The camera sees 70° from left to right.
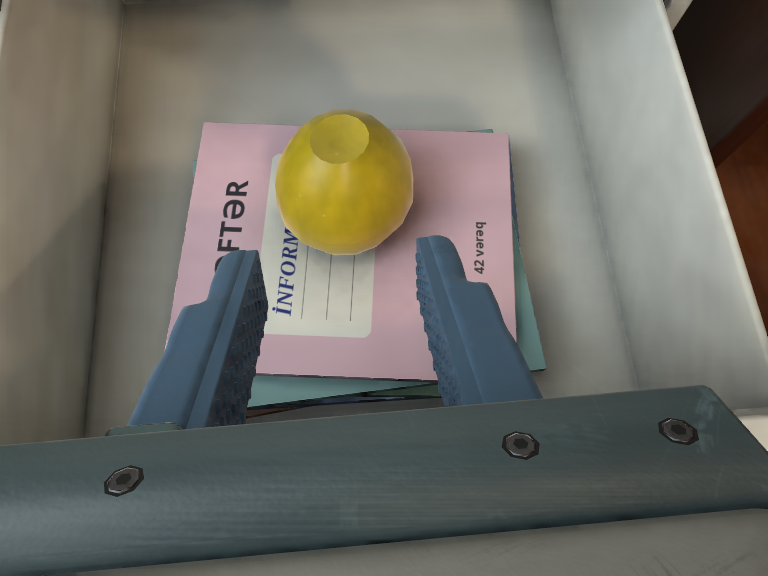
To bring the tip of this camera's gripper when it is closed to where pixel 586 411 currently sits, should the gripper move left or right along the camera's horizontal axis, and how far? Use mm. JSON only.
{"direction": "right", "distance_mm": 41}

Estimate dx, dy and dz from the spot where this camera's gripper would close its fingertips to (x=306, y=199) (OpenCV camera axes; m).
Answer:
(-0.026, -0.040, 0.116)

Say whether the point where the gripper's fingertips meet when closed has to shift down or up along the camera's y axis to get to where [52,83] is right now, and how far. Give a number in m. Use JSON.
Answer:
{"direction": "up", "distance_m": 0.124}

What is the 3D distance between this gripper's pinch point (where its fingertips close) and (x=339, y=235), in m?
0.132

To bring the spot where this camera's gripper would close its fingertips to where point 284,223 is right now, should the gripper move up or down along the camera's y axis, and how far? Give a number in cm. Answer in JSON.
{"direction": "up", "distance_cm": 3.2}

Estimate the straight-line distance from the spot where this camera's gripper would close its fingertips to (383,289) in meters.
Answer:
0.169

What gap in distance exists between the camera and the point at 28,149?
31.5 cm

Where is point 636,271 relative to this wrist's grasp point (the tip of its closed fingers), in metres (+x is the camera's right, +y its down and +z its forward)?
(0.176, -0.006, 0.192)

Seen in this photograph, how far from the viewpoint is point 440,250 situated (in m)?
0.149

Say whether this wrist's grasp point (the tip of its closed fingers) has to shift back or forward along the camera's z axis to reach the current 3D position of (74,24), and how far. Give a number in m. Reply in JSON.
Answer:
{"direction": "forward", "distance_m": 0.215}

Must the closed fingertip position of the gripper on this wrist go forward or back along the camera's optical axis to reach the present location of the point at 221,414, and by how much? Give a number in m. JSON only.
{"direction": "back", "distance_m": 0.057}

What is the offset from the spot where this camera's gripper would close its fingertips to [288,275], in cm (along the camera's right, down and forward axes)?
(-4.5, -0.3, 17.1)

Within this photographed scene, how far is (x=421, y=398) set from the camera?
349 millimetres

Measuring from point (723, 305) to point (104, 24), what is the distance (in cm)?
46.5

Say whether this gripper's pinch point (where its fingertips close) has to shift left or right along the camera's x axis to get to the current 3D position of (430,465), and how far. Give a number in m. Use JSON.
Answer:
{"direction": "right", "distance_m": 0.019}

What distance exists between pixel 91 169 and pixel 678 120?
377 millimetres

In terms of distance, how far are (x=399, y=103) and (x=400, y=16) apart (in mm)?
88

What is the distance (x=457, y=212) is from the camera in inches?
13.72

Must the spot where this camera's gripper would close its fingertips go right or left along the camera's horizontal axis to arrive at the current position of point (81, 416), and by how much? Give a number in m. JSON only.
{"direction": "left", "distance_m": 0.180}

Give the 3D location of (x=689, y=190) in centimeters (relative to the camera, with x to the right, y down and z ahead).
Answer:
(16.2, -5.2, 29.2)
